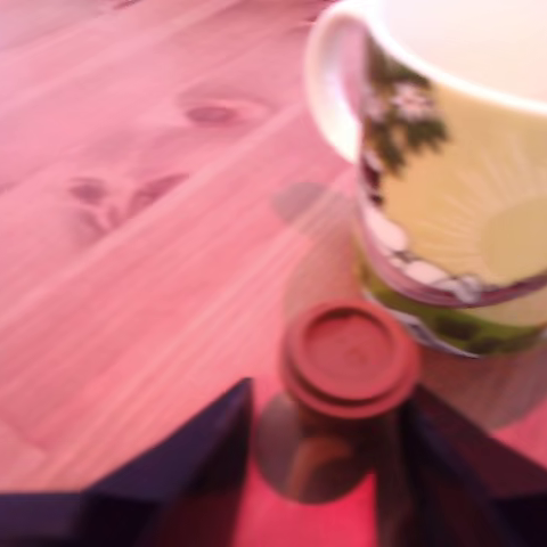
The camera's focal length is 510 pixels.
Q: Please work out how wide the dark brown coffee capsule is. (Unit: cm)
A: Approximately 3.1 cm
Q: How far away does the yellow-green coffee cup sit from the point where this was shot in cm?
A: Approximately 11.0 cm
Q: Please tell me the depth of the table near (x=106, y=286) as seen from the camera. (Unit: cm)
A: Approximately 16.1 cm
